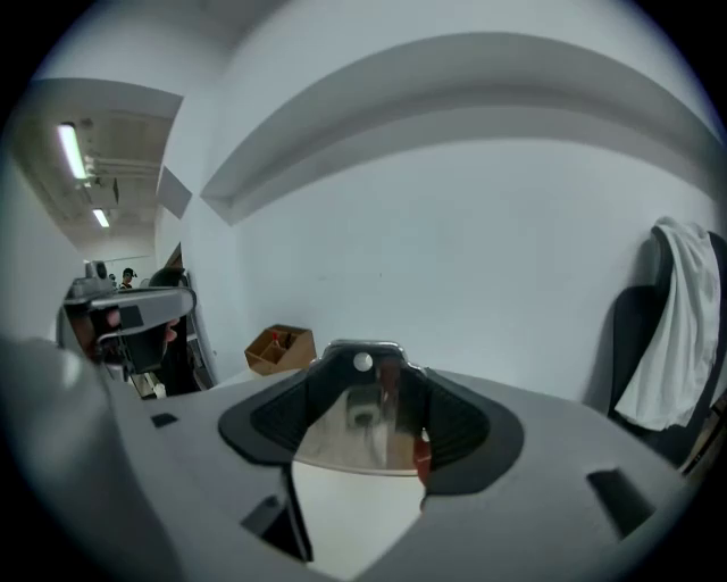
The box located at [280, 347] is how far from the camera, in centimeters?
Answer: 48.7 cm
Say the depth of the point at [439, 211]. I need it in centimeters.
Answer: 33.9 cm
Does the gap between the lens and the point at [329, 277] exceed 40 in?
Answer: nope
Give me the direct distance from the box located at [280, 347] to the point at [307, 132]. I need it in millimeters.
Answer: 665 mm
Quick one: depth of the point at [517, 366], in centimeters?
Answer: 30.8 cm
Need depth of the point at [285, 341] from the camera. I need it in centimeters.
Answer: 49.0 cm
